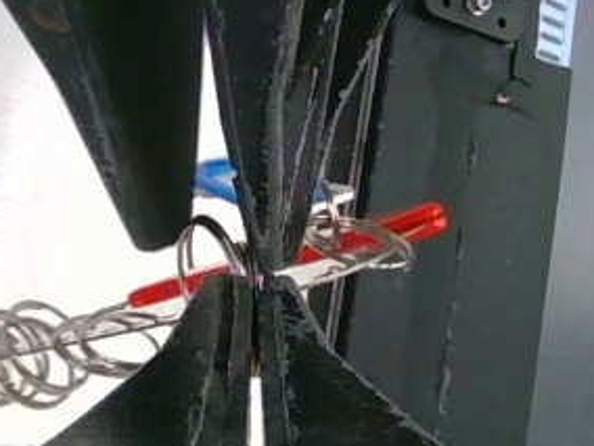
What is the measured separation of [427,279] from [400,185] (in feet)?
0.174

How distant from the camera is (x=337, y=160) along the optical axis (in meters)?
0.468

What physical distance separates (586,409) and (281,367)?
0.490 m

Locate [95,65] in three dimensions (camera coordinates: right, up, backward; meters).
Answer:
(-0.029, 0.023, -0.130)

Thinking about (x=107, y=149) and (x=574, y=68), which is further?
(x=574, y=68)

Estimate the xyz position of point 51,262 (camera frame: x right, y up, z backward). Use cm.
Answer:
(-10.7, -1.7, -39.3)

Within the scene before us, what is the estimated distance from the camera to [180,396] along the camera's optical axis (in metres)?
0.093

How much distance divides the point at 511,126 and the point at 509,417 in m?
0.164

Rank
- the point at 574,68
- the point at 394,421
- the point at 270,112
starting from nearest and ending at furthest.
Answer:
1. the point at 394,421
2. the point at 270,112
3. the point at 574,68

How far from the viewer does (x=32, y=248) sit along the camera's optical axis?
38.9cm

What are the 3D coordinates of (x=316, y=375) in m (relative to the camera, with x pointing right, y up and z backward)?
(0.002, -0.016, -0.099)

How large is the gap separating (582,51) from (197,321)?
1.596ft

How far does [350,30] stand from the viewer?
15.7 centimetres

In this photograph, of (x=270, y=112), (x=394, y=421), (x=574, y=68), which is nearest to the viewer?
(x=394, y=421)

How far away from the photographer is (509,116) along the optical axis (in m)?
0.522

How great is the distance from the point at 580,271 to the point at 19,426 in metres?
0.335

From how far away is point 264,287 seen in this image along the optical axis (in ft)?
0.442

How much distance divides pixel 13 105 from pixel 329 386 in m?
0.322

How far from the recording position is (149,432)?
0.083 m

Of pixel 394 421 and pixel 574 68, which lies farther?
pixel 574 68

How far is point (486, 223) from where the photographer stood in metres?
0.514

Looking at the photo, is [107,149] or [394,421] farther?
[107,149]

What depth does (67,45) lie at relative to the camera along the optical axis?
12.9 centimetres
